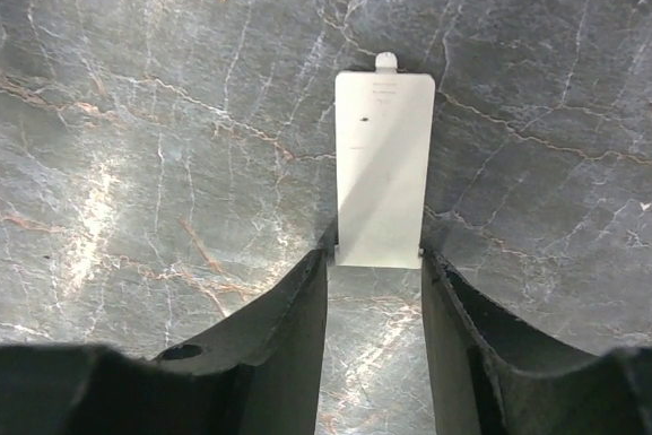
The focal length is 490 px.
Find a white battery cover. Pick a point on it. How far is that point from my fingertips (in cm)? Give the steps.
Where the fingertips would meet: pixel (374, 259), depth ≈ 15.0 cm
White battery cover: pixel (384, 168), depth ≈ 13.3 cm
Ahead = object depth − fingertip depth = 13.3 − 15.0 = -1.7 cm
Right of the fingertips ≈ 0.3 cm
Down from the fingertips ≈ -2.6 cm
Distance = √(ahead² + right² + down²) = √((-1.7)² + 0.3² + (-2.6)²) = 3.1 cm
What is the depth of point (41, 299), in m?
0.169
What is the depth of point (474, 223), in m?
0.143
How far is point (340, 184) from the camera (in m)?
0.136
